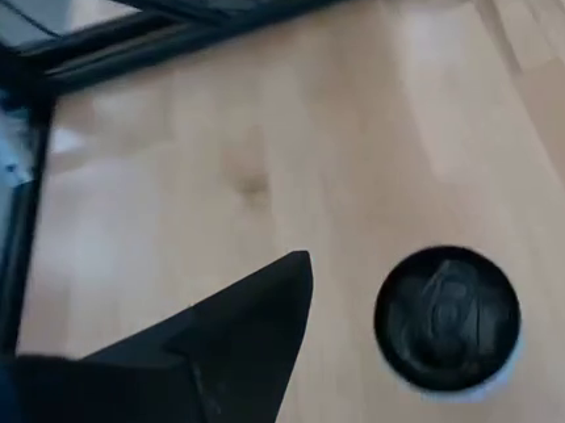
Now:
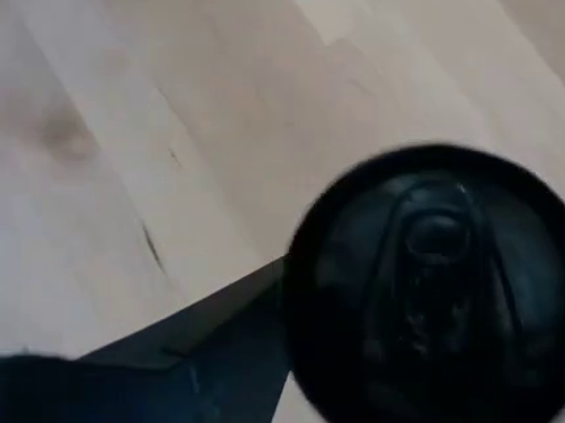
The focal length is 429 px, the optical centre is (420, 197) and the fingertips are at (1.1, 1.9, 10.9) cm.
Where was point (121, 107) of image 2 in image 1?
[296, 184]
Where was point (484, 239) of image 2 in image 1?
[471, 298]
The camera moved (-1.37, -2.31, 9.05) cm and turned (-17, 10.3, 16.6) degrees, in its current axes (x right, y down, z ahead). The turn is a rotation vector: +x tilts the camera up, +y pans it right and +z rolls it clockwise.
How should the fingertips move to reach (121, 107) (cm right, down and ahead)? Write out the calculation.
In image 1: (296, 184)
Lens distortion: small
Without the rotation = (296, 184) rotated by (17, -10.3, -16.6) degrees = (182, 101)
Parallax in x = 182 - 121 = 61 px
Pixels from centre = 182 - 420 = -238 px
Depth = (focal length × move right - pixels from centre × move ahead) / parallax = (429 × (-1.37) - (-238) × 9.05) / 61 = (-587.73 - (-2153.9)) / 61 = 1566.17 / 61 = 25.7 cm
Right of the camera ≈ -18.2 cm
Down from the camera ≈ -5.4 cm
Offset = (right, down, depth) - fingertips = (-18.2, -5.4, 25.7) - (1.1, 1.9, 10.9) = (-19.3, -7.3, 14.8) cm
Is that point where the fingertips would close? no
